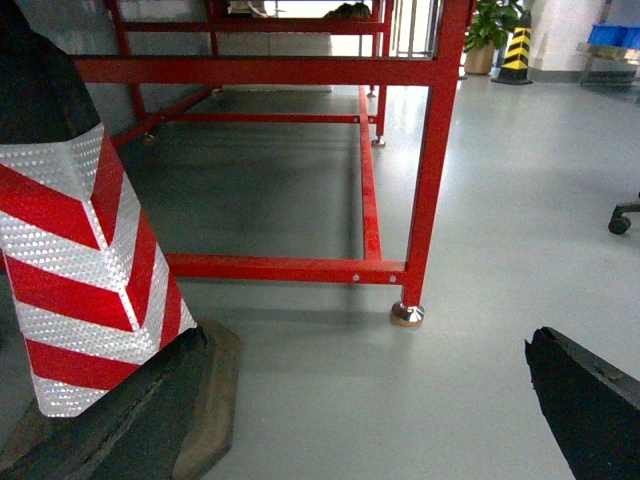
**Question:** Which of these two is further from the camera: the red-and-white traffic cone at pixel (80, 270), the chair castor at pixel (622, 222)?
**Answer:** Of the red-and-white traffic cone at pixel (80, 270) and the chair castor at pixel (622, 222), the camera is farther from the chair castor.

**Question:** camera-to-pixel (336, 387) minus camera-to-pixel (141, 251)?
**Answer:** The difference in camera distance, pixel (336, 387) minus pixel (141, 251), is 188 mm.

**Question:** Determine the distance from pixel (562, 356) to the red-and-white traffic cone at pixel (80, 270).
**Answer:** The real-world distance between pixel (562, 356) and the red-and-white traffic cone at pixel (80, 270) is approximately 576 mm.

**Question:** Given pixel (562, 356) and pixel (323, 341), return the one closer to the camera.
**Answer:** Pixel (562, 356) and pixel (323, 341) differ in depth, and the closer of them is pixel (562, 356).

